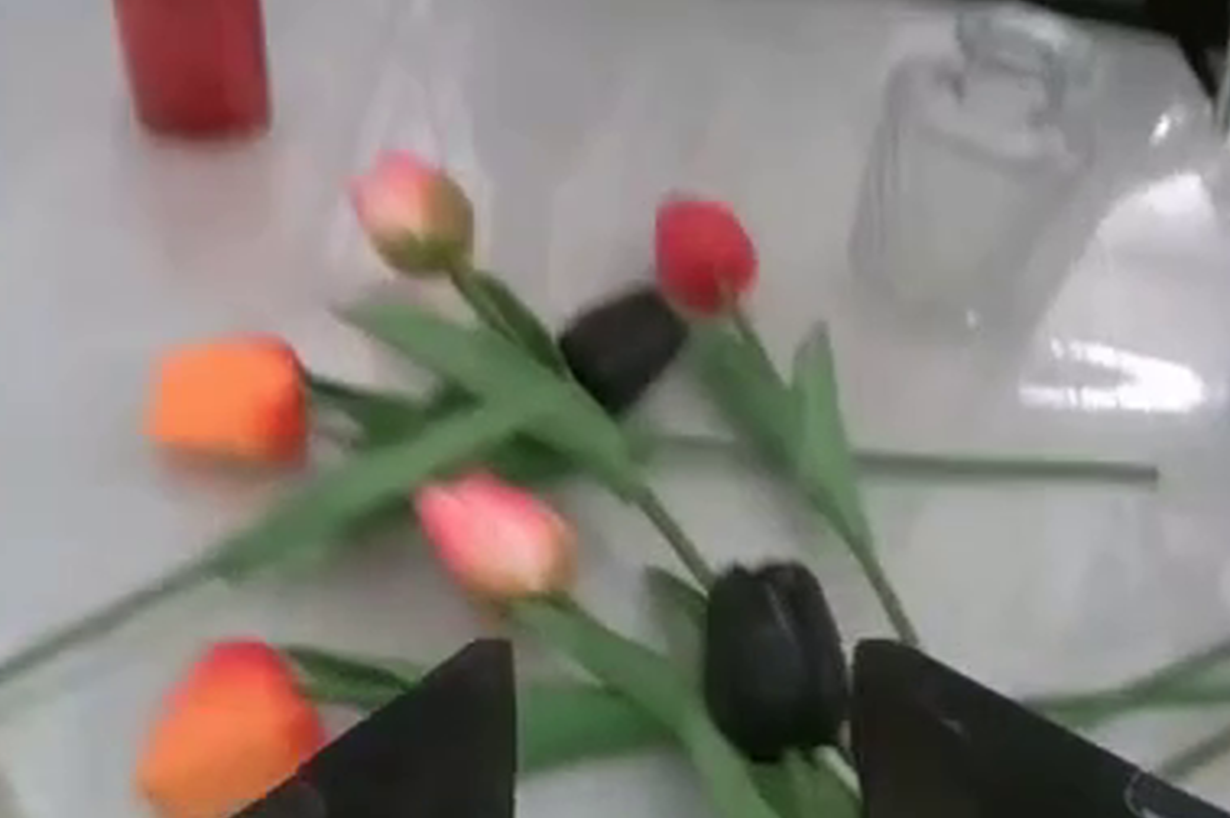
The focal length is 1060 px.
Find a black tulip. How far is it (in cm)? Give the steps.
Pixel: (777, 683)
Edge pixels: (759, 569), (785, 752)
Size in pixels = √((785 − 759)² + (752 − 569)²) = 185 px
True size ≈ 4.3 cm
Depth = focal length × true size ÷ size in pixels = 1060 × 4.3 ÷ 185 = 24.6 cm
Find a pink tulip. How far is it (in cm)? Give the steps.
Pixel: (494, 530)
Edge pixels: (433, 546), (564, 525)
Size in pixels = √((564 − 433)² + (546 − 525)²) = 133 px
True size ≈ 3.4 cm
Depth = focal length × true size ÷ size in pixels = 1060 × 3.4 ÷ 133 = 27.1 cm
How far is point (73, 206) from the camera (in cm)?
36.7
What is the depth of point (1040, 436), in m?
0.37
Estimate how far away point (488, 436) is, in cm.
29.8
